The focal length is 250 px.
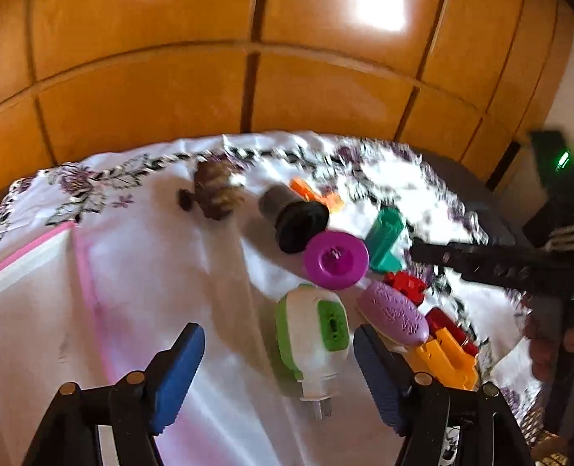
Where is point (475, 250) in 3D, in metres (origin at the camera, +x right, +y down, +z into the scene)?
(0.108, 0.007, 0.116)

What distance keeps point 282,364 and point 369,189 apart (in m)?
0.280

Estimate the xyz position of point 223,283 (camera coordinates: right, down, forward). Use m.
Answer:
(-0.054, 0.042, 0.208)

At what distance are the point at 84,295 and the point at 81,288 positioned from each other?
0.036 ft

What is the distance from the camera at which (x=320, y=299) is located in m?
0.160

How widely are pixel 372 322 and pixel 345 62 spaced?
18.14 inches

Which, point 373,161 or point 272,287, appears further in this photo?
point 373,161

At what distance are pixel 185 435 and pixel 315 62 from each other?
0.539 meters

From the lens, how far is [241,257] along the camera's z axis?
8.97 inches

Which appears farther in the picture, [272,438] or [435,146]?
[435,146]

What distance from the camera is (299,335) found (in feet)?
0.475

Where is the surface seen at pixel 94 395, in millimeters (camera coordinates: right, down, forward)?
(-65, 52, 53)

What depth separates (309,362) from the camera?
137mm

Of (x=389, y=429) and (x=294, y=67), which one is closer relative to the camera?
(x=389, y=429)

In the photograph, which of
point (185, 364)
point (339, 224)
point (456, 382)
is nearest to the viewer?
point (185, 364)

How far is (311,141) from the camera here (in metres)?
0.421

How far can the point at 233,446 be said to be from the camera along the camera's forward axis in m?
0.118

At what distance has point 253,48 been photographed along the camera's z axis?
1.119ft

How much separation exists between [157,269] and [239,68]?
0.353 metres

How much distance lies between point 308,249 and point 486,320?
0.245 m

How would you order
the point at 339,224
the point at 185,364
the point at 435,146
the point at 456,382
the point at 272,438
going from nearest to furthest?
the point at 185,364 → the point at 272,438 → the point at 456,382 → the point at 339,224 → the point at 435,146

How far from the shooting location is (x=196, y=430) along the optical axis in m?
0.120

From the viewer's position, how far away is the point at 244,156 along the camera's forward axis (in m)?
0.354
